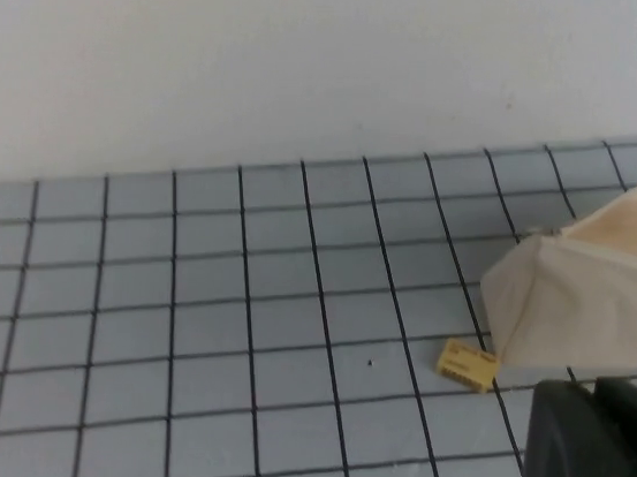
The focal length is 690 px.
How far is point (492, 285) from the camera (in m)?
0.44
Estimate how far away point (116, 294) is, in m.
0.48
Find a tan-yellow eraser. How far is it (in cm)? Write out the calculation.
Position in the image: (462, 363)
Edge pixels: (442, 353), (493, 377)
Size in the image = √((493 - 442)² + (377 - 353)²) = 56 px
True size ≈ 3.4 cm
Distance from the camera = focal length · true size / size in the image = 690 · 3.4 / 56 = 41.9 cm
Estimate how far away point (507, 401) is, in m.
0.44
